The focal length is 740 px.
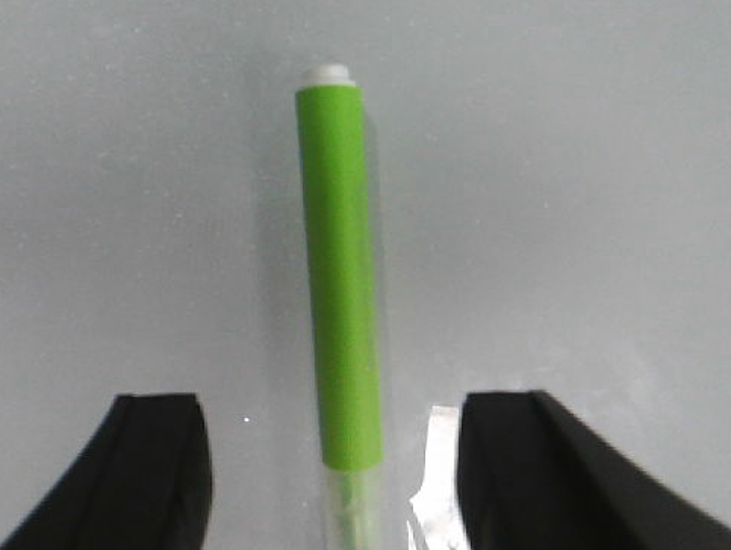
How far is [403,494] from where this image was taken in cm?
19.7

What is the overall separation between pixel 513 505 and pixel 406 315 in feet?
0.346

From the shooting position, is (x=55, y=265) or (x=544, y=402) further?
(x=55, y=265)

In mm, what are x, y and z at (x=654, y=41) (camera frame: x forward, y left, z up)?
(188, -71, 57)

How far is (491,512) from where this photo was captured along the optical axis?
3.69 inches

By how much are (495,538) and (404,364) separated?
4.09 inches

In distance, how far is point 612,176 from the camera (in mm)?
190

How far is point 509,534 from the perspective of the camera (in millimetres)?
86

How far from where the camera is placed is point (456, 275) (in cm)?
19.2

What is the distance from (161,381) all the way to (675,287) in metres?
0.133

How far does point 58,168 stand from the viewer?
18.9cm

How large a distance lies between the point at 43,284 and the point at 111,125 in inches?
1.79

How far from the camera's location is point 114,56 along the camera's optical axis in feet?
0.613

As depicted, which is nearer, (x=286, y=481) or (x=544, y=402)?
(x=544, y=402)

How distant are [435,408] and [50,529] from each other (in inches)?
4.99

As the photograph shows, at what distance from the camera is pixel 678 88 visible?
0.188 metres

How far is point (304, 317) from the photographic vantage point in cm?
19.3

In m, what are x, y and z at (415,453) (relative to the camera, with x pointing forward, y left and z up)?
(0.196, -0.013, -0.046)

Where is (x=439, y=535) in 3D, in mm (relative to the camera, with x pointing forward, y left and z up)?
(198, -19, -67)

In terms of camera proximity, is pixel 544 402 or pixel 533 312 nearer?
pixel 544 402

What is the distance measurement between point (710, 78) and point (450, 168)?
2.60 inches
